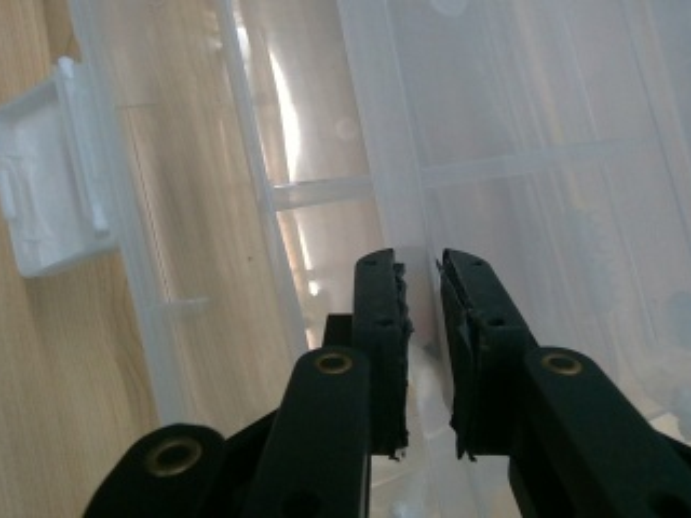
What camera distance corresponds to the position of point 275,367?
0.867ft

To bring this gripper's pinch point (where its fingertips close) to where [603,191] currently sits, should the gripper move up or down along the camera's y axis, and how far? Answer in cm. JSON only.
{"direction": "up", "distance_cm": 3.9}

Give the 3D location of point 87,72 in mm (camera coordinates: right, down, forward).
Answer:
(-89, -64, 167)

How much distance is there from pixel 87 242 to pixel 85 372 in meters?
0.097

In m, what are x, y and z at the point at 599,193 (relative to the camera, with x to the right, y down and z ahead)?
(0.123, -0.032, 0.218)

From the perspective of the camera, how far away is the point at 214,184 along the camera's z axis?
0.885 ft

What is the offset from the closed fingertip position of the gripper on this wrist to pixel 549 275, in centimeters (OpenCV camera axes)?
(7.5, 0.1, 9.3)

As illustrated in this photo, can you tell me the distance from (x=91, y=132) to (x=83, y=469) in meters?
0.163

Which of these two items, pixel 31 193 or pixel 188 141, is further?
pixel 188 141

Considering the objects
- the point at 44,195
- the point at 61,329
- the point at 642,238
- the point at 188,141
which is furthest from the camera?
the point at 188,141

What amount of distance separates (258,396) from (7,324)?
124 mm

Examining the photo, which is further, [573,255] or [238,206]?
[238,206]

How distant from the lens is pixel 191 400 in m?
0.250

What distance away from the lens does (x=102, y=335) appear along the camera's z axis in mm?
243

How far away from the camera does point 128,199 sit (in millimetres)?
165

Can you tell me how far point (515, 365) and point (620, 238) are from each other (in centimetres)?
17.8

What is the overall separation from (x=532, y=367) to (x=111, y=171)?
15.0 centimetres

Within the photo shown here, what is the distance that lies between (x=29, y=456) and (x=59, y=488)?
20mm

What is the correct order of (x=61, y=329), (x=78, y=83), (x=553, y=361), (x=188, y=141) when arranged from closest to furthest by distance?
(x=553, y=361)
(x=78, y=83)
(x=61, y=329)
(x=188, y=141)

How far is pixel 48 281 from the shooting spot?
0.789 ft

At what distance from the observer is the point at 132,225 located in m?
0.163

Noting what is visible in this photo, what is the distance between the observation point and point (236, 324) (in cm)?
26.2

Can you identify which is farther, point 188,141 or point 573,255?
point 188,141

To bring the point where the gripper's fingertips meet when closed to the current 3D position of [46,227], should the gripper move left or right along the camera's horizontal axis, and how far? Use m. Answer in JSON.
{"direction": "left", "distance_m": 0.130}

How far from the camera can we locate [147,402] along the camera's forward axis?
243 mm

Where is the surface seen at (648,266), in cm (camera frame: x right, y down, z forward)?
(14.6, 0.4, 21.6)

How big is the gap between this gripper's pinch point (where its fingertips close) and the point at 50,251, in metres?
0.145
